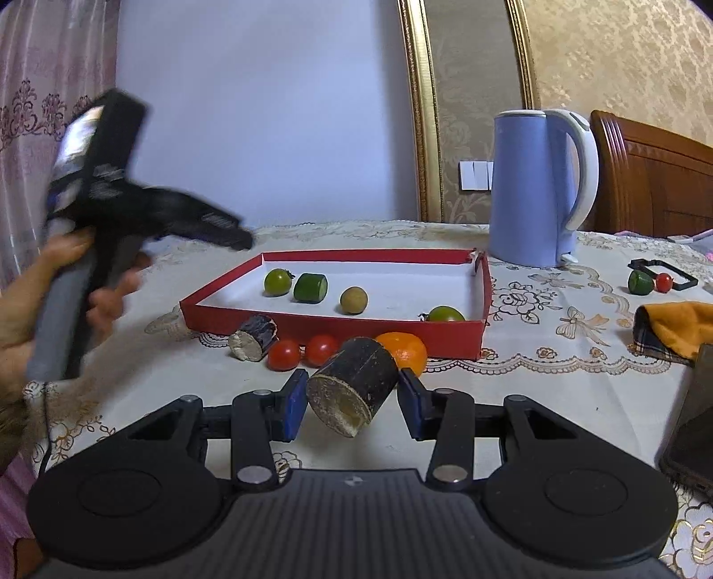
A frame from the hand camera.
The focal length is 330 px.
For someone facing the lens head-on, which arm, left or right, would have to reach across their body to touch the blue kettle?
A. left B. right
B. right
A person facing toward the camera: which side of the small red tomato at pixel (x=283, y=356) is the orange at pixel (x=407, y=348) on for them, left or right?
A. right B. left
B. left
If the small red tomato at pixel (x=283, y=356)'s image x-coordinate (increasing rightward) were mistakenly reported using the blue kettle's, would the value be too large or too small?
A. too large B. too small
A. too large
Would the blue kettle need a longer hook than the small red tomato at pixel (x=283, y=356) to pull it in to the camera?
A. no B. yes
B. yes
